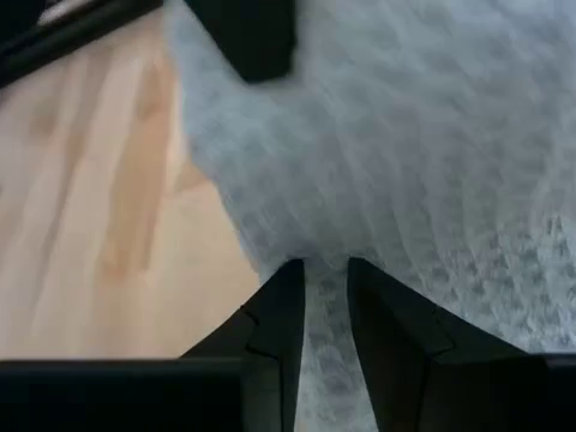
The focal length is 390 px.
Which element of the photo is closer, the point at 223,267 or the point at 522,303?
the point at 522,303

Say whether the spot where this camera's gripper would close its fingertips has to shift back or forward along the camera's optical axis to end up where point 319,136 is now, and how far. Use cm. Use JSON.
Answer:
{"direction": "back", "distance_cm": 1.8}

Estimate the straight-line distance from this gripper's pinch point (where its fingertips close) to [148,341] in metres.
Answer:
0.13

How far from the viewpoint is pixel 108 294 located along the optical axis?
0.734ft

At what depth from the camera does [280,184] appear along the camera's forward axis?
0.317 ft

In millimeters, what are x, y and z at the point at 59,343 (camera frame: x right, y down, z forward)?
(-127, 71, 218)

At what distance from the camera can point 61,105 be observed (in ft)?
1.28

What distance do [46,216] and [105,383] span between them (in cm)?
30.6

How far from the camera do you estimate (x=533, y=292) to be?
122 mm

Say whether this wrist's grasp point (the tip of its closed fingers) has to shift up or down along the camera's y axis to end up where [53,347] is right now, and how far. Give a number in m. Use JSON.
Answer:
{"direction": "down", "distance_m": 0.055}

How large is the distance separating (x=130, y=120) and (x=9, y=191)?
12.6 centimetres

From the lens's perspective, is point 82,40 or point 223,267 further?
point 82,40

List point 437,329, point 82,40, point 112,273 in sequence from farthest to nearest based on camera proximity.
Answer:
1. point 82,40
2. point 112,273
3. point 437,329

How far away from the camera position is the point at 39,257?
10.56 inches

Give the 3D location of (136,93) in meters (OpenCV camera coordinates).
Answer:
(-0.132, -0.107, 0.340)

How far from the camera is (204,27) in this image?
0.08m

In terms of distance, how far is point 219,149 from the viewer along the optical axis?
93 mm

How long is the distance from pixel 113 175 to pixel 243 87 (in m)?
0.23

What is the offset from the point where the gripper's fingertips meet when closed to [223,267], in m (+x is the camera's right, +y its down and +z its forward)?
(-0.045, 0.008, 0.093)

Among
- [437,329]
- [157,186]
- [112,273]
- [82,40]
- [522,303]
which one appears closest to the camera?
[437,329]

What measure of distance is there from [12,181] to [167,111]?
6.31 inches

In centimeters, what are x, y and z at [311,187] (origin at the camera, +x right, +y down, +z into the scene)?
(0.6, -0.7, 9.8)

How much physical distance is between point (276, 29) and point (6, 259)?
0.30m

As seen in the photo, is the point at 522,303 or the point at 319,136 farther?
the point at 522,303

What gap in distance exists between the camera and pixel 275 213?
0.330 ft

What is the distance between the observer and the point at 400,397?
2.84 inches

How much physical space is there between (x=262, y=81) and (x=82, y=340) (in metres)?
0.19
